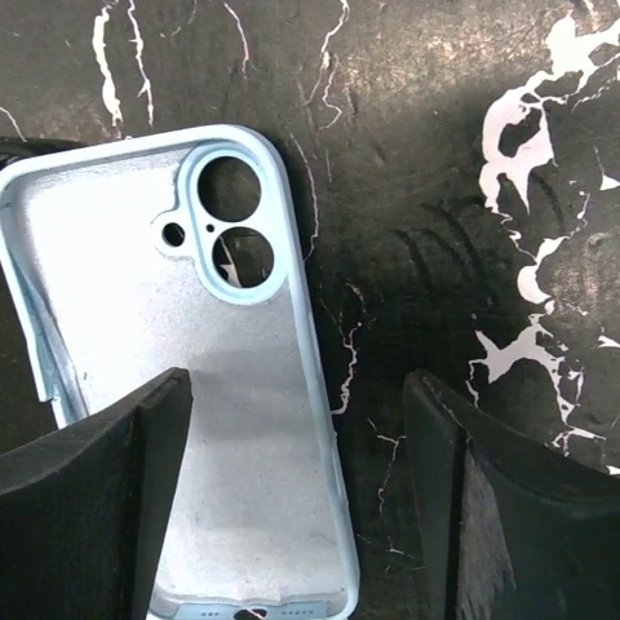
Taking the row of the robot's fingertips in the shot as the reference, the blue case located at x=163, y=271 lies above it.
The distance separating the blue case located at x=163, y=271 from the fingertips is 4.5 centimetres.
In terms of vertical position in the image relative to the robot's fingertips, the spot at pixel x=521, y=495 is further down.
